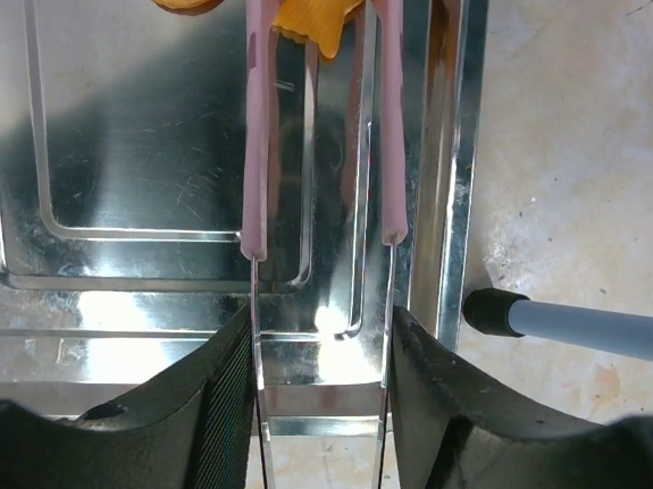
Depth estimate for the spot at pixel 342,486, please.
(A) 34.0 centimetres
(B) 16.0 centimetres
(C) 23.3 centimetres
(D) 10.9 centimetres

(C) 23.3 centimetres

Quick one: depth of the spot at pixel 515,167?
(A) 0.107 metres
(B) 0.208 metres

(B) 0.208 metres

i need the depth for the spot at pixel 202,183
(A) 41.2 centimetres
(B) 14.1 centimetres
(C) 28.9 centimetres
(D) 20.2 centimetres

(D) 20.2 centimetres

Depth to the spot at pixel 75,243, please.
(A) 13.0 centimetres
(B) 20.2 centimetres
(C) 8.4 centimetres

(B) 20.2 centimetres

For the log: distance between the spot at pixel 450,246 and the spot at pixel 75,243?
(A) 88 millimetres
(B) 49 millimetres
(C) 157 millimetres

(C) 157 millimetres

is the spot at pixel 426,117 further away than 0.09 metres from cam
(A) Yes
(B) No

(A) Yes

